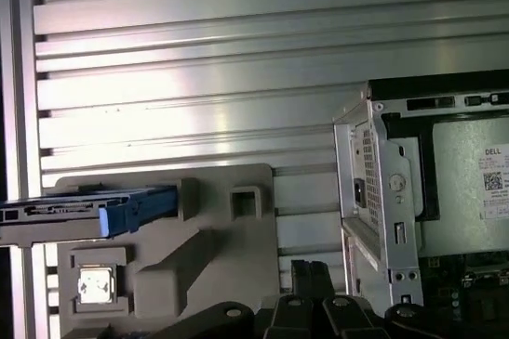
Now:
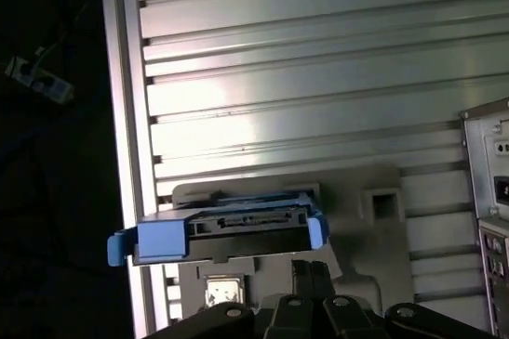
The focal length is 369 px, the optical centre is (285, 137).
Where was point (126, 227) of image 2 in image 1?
hidden
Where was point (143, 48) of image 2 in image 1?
[36, 44]
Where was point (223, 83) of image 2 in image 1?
[111, 81]
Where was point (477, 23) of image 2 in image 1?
[355, 33]
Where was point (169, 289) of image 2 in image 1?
[49, 277]
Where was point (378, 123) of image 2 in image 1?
[255, 125]
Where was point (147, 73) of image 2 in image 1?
[38, 69]
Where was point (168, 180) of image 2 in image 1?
[54, 172]
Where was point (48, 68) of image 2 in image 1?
hidden
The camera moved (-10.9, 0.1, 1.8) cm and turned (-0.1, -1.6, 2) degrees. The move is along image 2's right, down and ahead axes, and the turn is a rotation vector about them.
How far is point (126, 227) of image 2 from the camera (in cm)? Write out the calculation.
In image 1: hidden, so can't triangulate
Depth: about 35.9 cm
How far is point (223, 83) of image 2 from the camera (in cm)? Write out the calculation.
In image 1: (111, 81)
Lens distortion: small
Corrected for the turn = (111, 81) rotated by (0.1, 1.6, -2) degrees = (122, 87)
Disparity in x = 122 - 223 = -101 px
Pixels from centre = 122 - 285 = -163 px
Depth = (focal length * move right - pixels from centre * move ahead) / disparity = (369 * (-10.9) - (-163) * 1.8) / (-101) = (-4022.1 - (-293.4)) / (-101) = -3728.7 / (-101) = 36.9 cm
